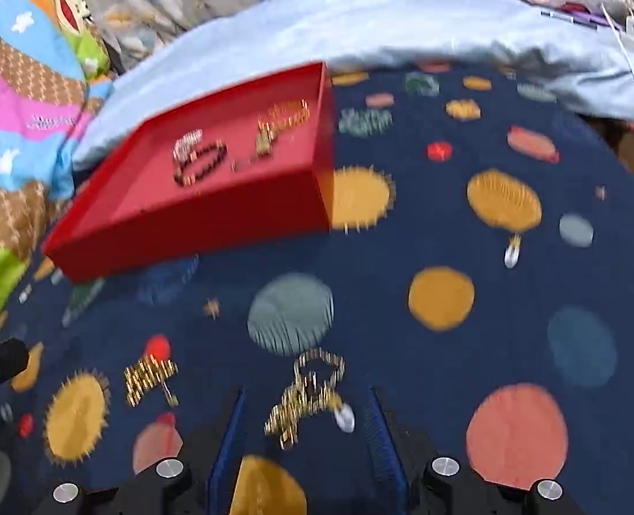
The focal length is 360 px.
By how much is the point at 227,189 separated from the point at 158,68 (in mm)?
798

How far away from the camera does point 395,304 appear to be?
0.18 meters

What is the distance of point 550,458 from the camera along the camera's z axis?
0.347 feet

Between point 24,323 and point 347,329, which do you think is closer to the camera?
point 347,329

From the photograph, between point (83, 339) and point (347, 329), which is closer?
point (347, 329)

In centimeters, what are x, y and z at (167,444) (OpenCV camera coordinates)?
(-7.7, 9.3, 15.4)

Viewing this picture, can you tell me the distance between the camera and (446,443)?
12.5 cm

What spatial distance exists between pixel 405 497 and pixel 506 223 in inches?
7.01

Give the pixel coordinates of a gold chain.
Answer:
(304, 395)

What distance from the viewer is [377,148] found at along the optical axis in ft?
0.93

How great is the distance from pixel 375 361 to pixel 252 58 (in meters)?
0.53

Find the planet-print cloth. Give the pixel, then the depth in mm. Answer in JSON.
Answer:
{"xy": [506, 293], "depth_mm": 165}

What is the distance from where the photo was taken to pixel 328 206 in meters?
0.22

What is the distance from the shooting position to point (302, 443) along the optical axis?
140mm

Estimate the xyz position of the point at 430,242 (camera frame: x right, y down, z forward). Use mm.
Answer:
(65, -10, 201)

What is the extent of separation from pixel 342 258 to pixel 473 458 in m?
0.13

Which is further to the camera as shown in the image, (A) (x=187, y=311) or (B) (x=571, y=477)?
(A) (x=187, y=311)

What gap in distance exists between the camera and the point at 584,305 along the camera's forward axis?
147 mm

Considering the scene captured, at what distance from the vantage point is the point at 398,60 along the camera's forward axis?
0.41 m
